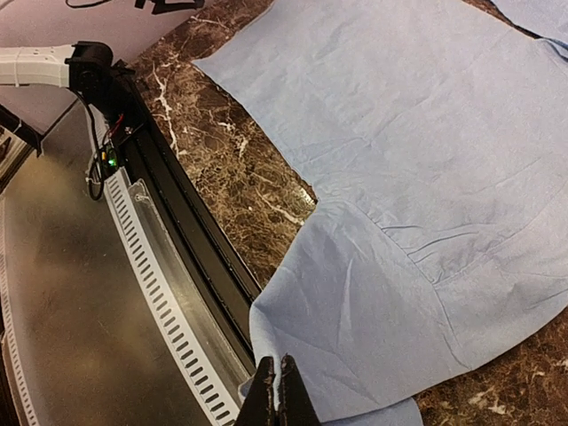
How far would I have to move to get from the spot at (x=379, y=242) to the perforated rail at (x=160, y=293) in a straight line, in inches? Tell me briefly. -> My estimate is 9.9 inches.
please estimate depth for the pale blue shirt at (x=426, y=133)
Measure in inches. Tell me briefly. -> About 12.0 inches from the camera.
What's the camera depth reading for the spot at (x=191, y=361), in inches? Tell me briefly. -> 11.5 inches or so.
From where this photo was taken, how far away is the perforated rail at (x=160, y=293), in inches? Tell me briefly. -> Its depth is about 13.1 inches.
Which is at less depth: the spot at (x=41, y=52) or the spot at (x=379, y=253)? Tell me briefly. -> Looks like the spot at (x=379, y=253).
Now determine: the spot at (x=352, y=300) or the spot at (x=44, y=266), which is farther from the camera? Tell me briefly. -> That would be the spot at (x=44, y=266).
